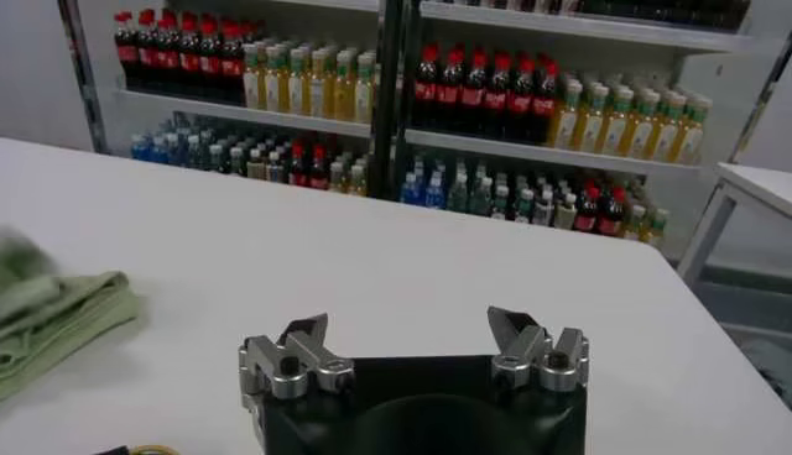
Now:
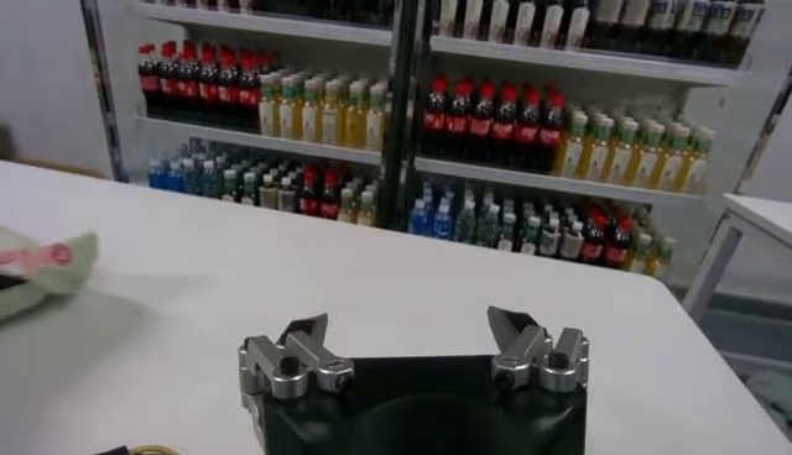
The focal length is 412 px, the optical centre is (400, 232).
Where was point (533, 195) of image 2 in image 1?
[527, 168]
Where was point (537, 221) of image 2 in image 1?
[530, 194]
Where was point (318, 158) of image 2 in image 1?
[306, 132]
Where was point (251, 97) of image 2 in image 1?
[235, 67]
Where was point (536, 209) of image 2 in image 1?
[529, 182]
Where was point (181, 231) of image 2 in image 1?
[159, 204]
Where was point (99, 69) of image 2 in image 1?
[73, 41]
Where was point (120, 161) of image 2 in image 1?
[102, 136]
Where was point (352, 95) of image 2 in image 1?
[339, 65]
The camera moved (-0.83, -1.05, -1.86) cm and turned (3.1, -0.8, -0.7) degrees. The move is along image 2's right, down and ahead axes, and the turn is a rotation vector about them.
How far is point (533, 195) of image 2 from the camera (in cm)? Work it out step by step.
Same point in image 1: (527, 168)
Lens distortion: small
Without the rotation = (527, 168) rotated by (-3.1, 0.8, 0.7) degrees = (533, 192)
Shift in y = 192 - 195 = -3 px, too small to triangulate
Depth by eye ≈ 150.1 cm
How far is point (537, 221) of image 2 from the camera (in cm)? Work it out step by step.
Same point in image 1: (530, 194)
Lens distortion: small
Without the rotation = (530, 194) rotated by (-3.1, 0.8, 0.7) degrees = (536, 218)
Shift in y = 218 - 221 = -3 px, too small to triangulate
Depth by eye ≈ 131.5 cm
